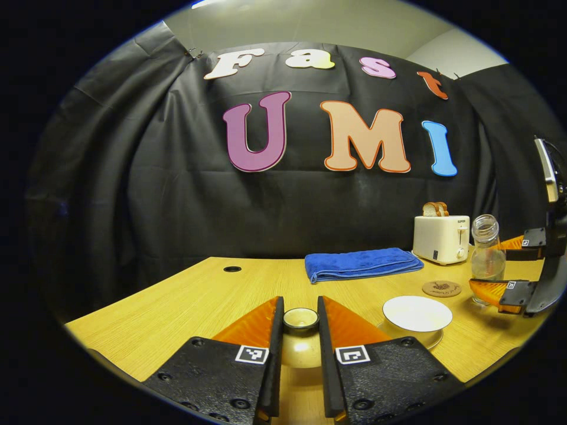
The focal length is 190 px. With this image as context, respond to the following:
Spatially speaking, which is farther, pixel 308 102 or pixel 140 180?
pixel 308 102

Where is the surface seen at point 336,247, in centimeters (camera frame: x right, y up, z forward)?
(18.7, -14.0, 64.4)

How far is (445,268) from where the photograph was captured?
0.374 m

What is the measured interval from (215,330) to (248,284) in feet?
0.691

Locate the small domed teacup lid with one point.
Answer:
(300,339)

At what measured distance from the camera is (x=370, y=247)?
2.068 ft

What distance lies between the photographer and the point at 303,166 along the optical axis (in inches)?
25.03

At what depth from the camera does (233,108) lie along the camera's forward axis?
631mm

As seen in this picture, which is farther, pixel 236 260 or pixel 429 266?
pixel 236 260

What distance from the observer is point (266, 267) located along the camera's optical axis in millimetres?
582

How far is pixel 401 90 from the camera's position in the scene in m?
0.564

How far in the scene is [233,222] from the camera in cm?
68.4

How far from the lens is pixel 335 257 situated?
1.911 feet

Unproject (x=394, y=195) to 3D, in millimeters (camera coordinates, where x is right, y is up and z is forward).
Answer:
(404, 75, 605)

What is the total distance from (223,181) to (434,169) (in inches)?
32.98

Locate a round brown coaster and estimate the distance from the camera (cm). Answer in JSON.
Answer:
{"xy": [442, 288], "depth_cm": 26.1}

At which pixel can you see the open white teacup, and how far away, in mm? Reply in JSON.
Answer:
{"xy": [416, 313], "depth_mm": 140}

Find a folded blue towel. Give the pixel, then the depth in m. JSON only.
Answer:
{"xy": [364, 264], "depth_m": 0.503}

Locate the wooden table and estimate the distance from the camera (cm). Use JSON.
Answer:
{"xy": [183, 307], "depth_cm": 27.2}

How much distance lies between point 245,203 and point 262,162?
7.04 inches

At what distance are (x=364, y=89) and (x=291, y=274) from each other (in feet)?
2.853

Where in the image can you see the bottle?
(486, 255)

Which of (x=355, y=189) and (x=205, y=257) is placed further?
(x=205, y=257)
